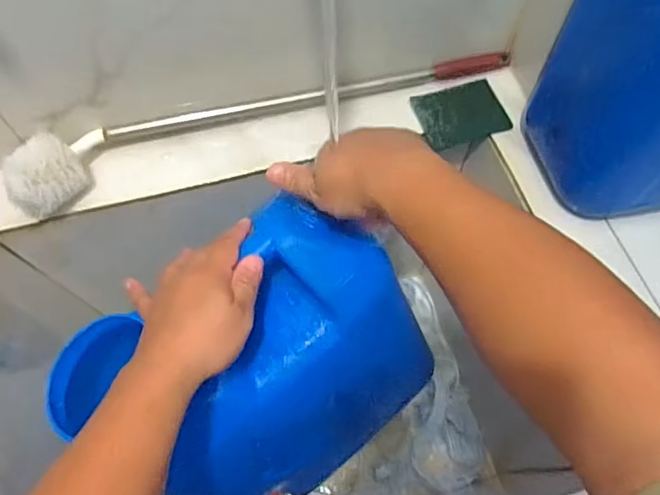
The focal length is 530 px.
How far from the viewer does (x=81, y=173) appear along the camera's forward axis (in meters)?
0.582

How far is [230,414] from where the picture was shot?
1.542 ft

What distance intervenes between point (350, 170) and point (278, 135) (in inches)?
10.00

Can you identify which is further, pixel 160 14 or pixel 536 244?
pixel 160 14

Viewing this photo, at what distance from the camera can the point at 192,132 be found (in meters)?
0.636

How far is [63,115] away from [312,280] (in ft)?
1.136

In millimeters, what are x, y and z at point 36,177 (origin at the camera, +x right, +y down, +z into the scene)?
(-303, -73, 543)

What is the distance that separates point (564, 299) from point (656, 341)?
45 millimetres

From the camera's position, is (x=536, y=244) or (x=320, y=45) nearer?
(x=536, y=244)

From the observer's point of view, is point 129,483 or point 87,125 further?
point 87,125

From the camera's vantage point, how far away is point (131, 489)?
0.304 metres

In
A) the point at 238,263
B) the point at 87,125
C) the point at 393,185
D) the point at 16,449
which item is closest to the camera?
the point at 393,185

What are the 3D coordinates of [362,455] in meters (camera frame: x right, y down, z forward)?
(0.052, 0.330, 0.836)

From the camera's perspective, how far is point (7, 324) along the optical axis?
1.860 feet

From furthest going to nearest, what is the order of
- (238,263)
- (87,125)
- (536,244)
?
(87,125) → (238,263) → (536,244)

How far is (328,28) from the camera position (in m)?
0.566

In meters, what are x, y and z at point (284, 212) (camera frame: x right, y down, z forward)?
(-0.042, -0.032, 0.486)

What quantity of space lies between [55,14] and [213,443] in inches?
16.29

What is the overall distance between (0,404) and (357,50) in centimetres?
53.3

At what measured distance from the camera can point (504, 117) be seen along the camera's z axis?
2.104 feet

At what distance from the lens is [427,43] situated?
640 millimetres

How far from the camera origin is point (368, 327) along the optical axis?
1.659 feet
